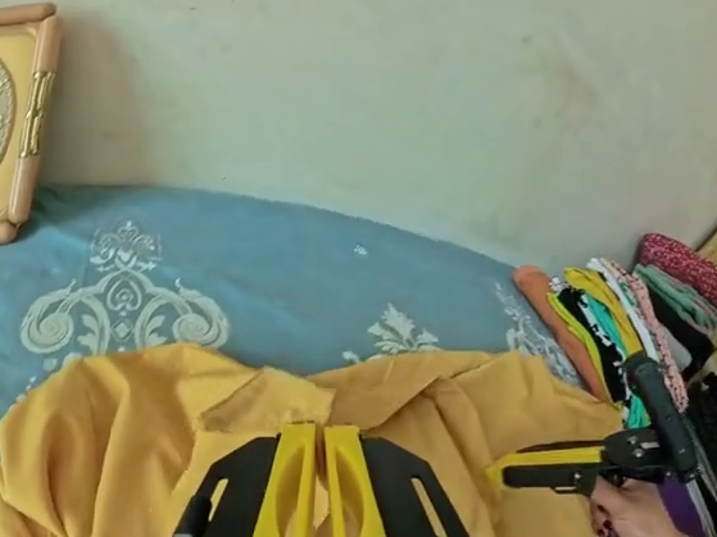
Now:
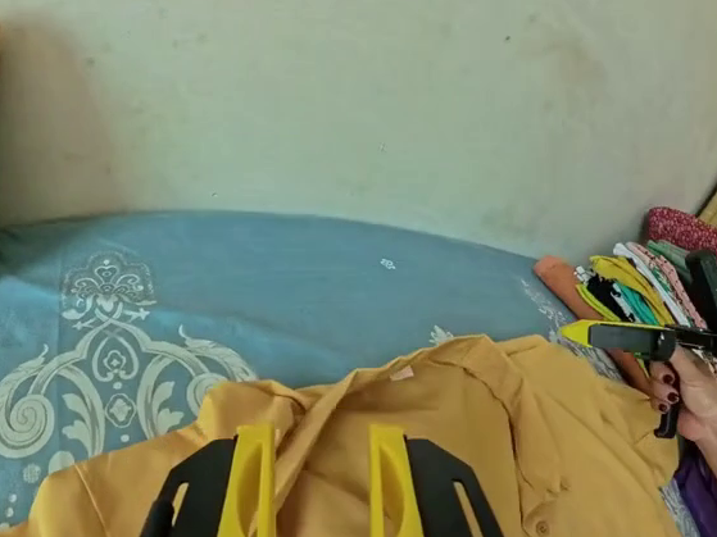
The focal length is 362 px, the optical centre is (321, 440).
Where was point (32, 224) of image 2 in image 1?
[71, 186]
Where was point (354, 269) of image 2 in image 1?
[330, 253]
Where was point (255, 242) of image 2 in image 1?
[251, 223]
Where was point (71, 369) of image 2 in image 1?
[90, 298]
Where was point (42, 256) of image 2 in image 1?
[78, 213]
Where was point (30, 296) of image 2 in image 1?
[65, 243]
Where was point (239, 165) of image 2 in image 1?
[248, 158]
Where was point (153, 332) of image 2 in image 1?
[156, 280]
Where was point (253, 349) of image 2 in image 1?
[229, 302]
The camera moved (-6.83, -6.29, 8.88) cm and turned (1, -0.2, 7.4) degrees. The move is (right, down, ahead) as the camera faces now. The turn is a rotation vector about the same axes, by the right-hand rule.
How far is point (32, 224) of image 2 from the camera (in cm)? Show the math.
Match in image 1: (71, 186)
Lens distortion: too large to triangulate
Depth ≈ 36.7 cm
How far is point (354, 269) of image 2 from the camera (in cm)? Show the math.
Match in image 1: (330, 253)
Lens distortion: too large to triangulate
Depth ≈ 47.2 cm
